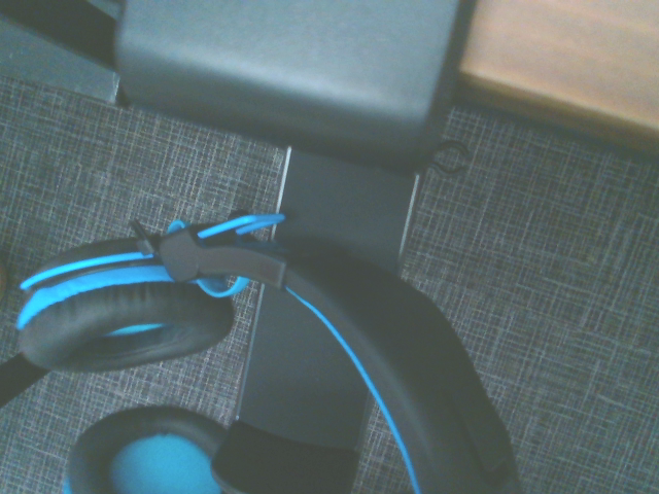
farther from lens, point 573,35 or point 282,206 = point 282,206
point 382,41 range from camera = 6.2 cm
farther-by point 301,339 vs point 422,148 = 10.8 cm
point 215,351 depth value = 85.1 cm
Euclidean point 200,60–point 215,351 = 81.5 cm
point 200,60 camera depth = 6.6 cm
distance point 573,35 to point 422,148 = 2.1 cm
